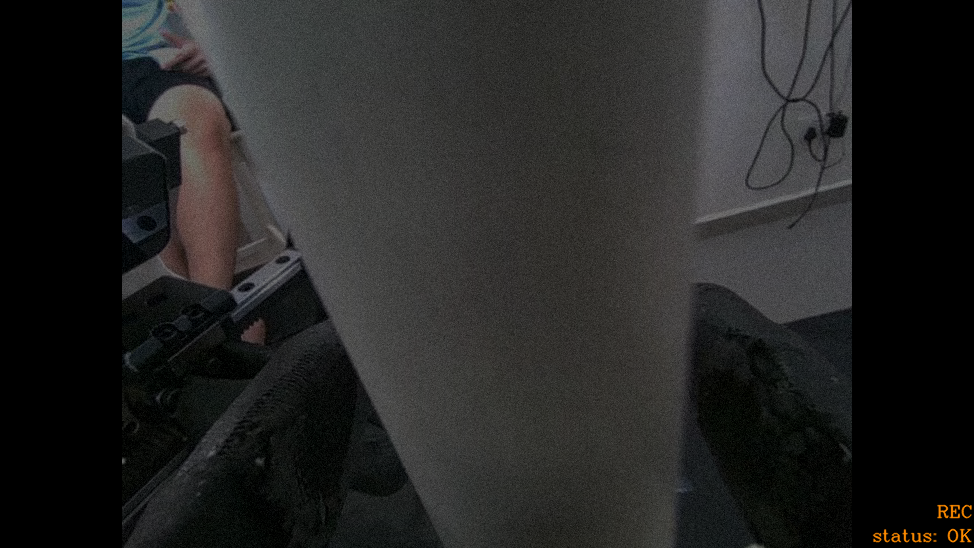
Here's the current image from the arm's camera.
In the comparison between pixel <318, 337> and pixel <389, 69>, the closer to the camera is pixel <389, 69>.
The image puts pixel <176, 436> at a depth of 14.0 centimetres.
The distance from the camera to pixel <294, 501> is 6.2 centimetres.
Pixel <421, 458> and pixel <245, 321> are 12.3 centimetres apart.
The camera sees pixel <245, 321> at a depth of 16.1 centimetres.
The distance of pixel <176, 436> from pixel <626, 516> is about 13.6 centimetres.
